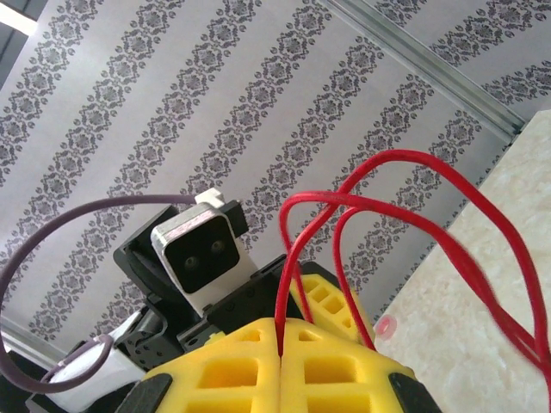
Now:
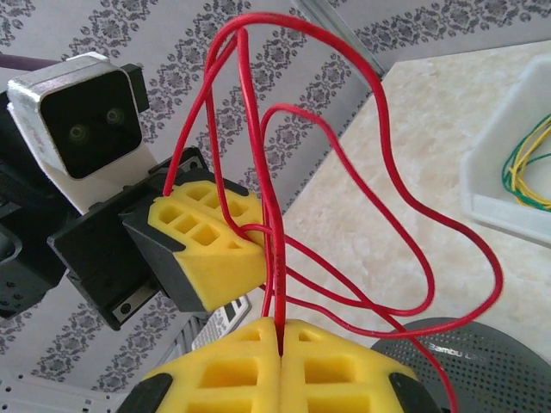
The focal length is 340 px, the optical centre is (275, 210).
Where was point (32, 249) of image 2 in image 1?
[168, 323]
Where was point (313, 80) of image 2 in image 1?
[436, 140]
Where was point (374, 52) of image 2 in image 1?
[508, 103]
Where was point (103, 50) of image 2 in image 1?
[239, 136]
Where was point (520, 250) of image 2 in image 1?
out of view
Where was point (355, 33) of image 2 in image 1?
[484, 88]
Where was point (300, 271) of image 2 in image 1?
[424, 349]
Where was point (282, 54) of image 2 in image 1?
[401, 119]
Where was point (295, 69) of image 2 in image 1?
[415, 131]
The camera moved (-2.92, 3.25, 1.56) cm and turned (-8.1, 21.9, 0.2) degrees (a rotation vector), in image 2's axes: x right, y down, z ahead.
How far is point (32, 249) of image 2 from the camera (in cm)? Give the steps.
Same point in image 1: (168, 323)
Lens distortion: small
Corrected for the turn = (168, 323) rotated by (8.1, -21.9, -0.2) degrees = (5, 291)
Disparity in y = 291 - 249 = 42 px
Pixels from centre = 291 - 210 = 81 px
Depth = (focal length · move down - pixels from centre · move ahead) / disparity = (340 · 3.25 - 81 · 1.56) / 42 = (1105 - 126.36) / 42 = 978.64 / 42 = 23.3 cm
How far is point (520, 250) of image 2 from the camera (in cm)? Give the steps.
Same point in image 1: out of view, so can't triangulate
Depth ≈ 34.7 cm
